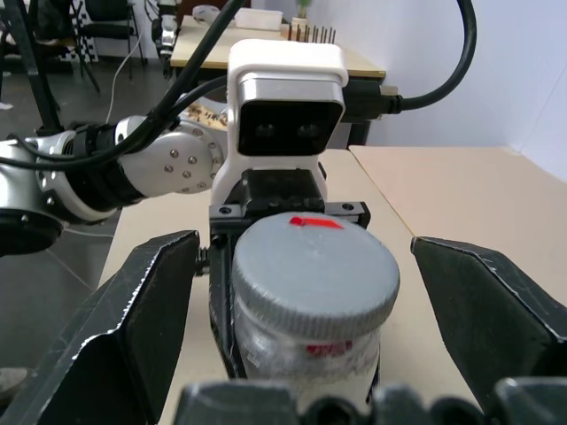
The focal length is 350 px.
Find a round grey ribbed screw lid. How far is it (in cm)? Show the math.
Position in the image: (317, 282)
Opposite edges: (233, 264), (398, 288)
Apparent size = √((398 − 233)² + (288 − 264)²) = 167 px
Physical size ≈ 4.5 cm
Depth = focal length × physical size / apparent size = 350 × 4.5 / 167 = 9.4 cm
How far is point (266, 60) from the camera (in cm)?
12.7
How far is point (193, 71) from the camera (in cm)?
14.4
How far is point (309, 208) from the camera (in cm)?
15.2
